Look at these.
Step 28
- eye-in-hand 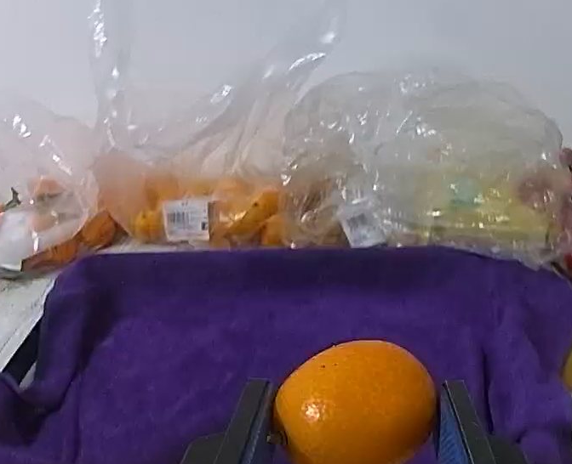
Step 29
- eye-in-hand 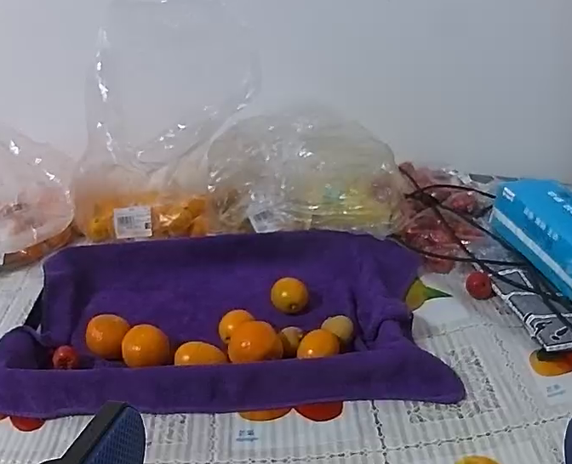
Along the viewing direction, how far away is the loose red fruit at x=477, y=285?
0.49 m
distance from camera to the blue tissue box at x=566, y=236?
0.45 m
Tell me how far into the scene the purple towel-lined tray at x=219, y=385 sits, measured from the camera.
0.38 m
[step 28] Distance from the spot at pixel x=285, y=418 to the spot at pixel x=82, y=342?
0.30 m
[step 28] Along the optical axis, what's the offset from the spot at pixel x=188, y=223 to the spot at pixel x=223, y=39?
-0.13 m
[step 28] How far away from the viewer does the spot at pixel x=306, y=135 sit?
0.38 m
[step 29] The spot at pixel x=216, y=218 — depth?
0.60 m
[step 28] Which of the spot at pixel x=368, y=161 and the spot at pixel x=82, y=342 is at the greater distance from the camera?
The spot at pixel x=82, y=342
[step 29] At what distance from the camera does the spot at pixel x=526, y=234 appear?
0.50 m
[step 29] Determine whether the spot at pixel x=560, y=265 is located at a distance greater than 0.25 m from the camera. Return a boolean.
True
